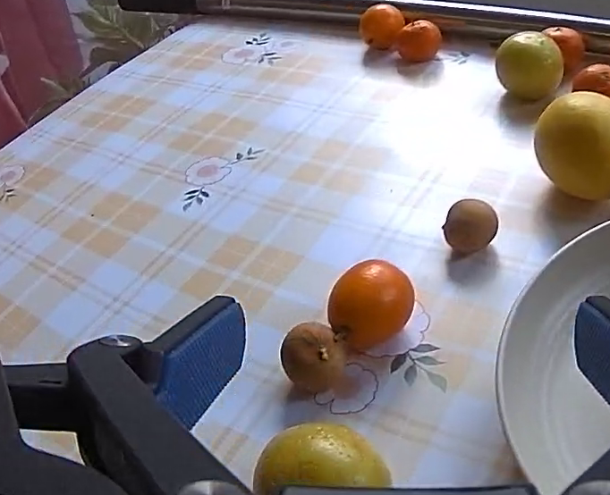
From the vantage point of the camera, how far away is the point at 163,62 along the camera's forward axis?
1.904ft

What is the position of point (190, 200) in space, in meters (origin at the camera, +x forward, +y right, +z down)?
(0.406, -0.070, -0.027)

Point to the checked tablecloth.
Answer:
[97,179]

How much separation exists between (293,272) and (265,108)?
0.177m

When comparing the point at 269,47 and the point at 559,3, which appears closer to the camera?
the point at 269,47

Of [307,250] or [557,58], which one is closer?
[307,250]

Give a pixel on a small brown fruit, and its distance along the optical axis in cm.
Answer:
[312, 356], 26.9 cm

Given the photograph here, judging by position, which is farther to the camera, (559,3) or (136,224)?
(559,3)

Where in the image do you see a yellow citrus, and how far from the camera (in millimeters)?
(321,454), 207 millimeters

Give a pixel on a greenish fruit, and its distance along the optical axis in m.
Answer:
(528,64), 0.407 m

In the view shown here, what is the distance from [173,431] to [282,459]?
0.143 meters

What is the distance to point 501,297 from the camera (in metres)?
0.302

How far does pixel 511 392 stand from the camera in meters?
0.233

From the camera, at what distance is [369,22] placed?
0.511m

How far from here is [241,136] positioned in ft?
1.495

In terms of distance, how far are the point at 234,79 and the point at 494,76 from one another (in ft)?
0.675

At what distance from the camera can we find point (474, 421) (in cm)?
25.5

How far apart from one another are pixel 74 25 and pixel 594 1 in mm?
1132

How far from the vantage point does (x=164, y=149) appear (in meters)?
0.459

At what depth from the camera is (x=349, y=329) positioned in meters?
0.278

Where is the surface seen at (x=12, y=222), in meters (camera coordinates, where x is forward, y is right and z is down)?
(0.421, -0.197, -0.010)
